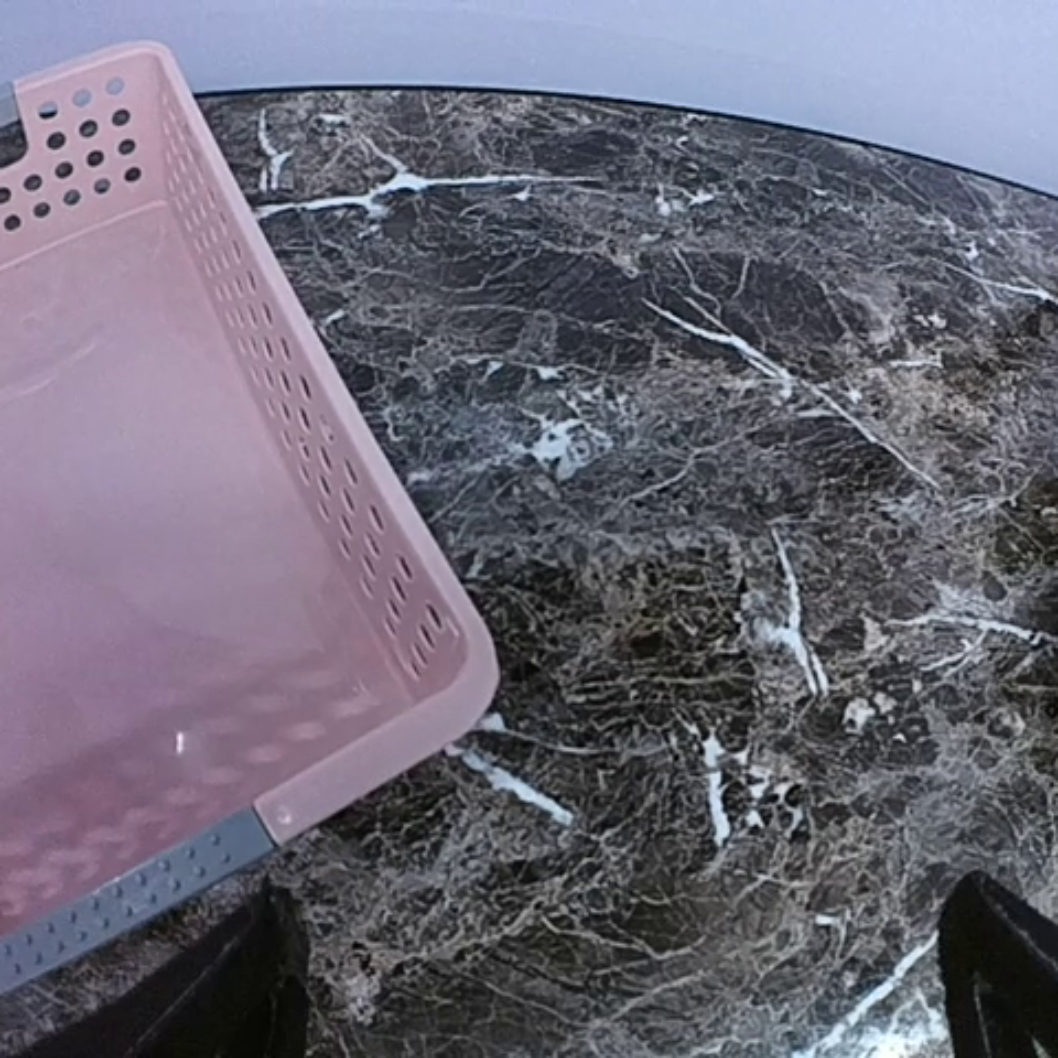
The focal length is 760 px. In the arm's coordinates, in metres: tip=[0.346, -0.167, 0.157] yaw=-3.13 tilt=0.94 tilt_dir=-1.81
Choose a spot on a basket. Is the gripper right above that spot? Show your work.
Basket: pixel (199, 622)
Spot straight below the gripper: (477, 908)
Gap right in the picture ≈ -0.099 m
Gap up in the picture ≈ 0.083 m
Picture right, in the arm's axes = (cos(yaw), sin(yaw)) = (cos(-3.13), sin(-3.13)) = (-1.000, -0.012)
Picture up, in the arm's axes = (-sin(yaw), cos(yaw)) = (0.012, -1.000)
Move = gap right × picture right + gap up × picture up = -0.099 × (-1.000, -0.012) + 0.083 × (0.012, -1.000) = (0.100, -0.082) m
Goal = tip + move = (0.346, -0.167) + (0.100, -0.082) = (0.446, -0.249) m
Distance to move = √(0.100² + (-0.082)²) = 0.129 m
Lined up (within 0.02 m)? 0.129 ≥ 0.02, so no
